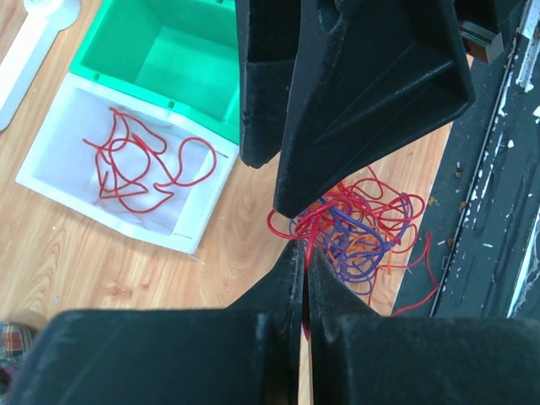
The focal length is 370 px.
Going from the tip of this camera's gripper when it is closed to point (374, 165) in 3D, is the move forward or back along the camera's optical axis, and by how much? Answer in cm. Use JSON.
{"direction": "forward", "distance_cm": 22.2}

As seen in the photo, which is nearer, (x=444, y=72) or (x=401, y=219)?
(x=444, y=72)

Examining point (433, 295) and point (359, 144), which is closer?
point (359, 144)

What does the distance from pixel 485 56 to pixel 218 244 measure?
1.080 ft

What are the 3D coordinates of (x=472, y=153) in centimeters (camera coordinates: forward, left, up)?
(35.4, -20.8, 5.1)

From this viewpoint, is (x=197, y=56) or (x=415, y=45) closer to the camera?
(x=415, y=45)

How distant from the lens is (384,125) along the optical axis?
0.412ft

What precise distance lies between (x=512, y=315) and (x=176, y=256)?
343mm

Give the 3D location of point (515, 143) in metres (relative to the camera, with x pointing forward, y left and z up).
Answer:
(0.339, -0.246, 0.060)

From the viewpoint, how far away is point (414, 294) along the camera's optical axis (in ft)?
1.14

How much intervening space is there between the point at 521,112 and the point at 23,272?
58.2 cm

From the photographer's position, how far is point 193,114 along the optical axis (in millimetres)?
348

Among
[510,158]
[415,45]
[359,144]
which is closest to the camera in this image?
[415,45]

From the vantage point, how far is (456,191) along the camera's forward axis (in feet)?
1.16

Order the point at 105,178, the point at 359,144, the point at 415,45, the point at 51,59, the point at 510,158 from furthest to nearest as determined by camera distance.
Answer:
the point at 51,59 → the point at 105,178 → the point at 510,158 → the point at 359,144 → the point at 415,45

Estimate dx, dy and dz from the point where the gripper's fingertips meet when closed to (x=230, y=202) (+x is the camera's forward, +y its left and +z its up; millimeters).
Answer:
(256, 57, 19)

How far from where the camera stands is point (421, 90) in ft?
0.39

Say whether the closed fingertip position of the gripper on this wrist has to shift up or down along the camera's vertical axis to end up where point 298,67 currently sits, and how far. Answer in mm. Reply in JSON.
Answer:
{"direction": "up", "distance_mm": 59}

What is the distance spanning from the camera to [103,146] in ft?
1.45

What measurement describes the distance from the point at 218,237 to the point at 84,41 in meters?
0.24

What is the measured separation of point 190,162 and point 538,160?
14.04 inches

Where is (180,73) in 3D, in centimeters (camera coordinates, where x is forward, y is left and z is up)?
(44.3, 10.4, 15.2)

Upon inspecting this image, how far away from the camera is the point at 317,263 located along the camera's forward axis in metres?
0.12

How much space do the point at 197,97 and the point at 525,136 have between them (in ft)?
1.16

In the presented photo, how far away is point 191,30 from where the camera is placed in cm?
43.4

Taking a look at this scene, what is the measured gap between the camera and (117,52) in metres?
0.42

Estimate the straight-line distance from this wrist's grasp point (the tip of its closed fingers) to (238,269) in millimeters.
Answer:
253
